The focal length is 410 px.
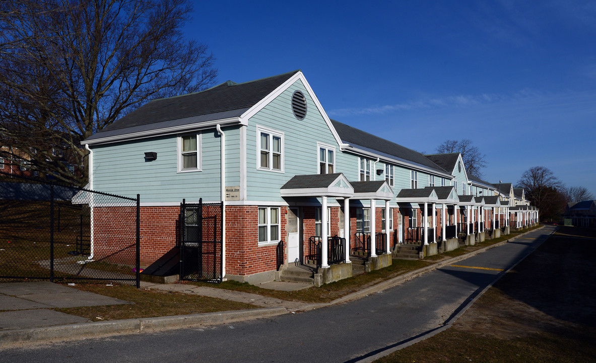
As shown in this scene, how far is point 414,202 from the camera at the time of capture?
26.8m

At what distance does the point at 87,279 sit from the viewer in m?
12.0

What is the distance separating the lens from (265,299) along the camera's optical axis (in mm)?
11352

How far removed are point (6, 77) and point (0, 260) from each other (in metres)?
6.84

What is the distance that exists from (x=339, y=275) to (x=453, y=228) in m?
19.8

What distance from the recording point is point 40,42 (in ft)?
54.5

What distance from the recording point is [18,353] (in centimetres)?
586

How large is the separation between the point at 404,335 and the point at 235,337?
355 centimetres

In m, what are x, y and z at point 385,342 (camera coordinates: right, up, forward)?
(1.70, -3.10, 8.02)

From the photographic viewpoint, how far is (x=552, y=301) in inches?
507

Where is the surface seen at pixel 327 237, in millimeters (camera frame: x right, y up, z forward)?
(1193, -2255, 16641)

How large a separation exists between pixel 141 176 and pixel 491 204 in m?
37.4

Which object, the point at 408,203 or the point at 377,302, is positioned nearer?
the point at 377,302

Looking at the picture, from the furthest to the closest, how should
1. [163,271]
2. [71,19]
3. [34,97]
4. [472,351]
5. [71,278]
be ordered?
[71,19] > [34,97] > [163,271] > [71,278] > [472,351]

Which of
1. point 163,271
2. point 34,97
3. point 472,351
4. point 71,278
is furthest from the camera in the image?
point 34,97

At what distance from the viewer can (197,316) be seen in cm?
853

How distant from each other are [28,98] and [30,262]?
9925 mm

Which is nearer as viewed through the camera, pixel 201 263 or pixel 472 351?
pixel 472 351

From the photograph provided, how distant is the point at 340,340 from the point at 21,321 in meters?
5.57

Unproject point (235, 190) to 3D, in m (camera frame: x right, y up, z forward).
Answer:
(-2.03, -0.28, 13.34)

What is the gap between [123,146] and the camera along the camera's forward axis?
54.0ft

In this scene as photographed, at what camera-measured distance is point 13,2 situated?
11.2m
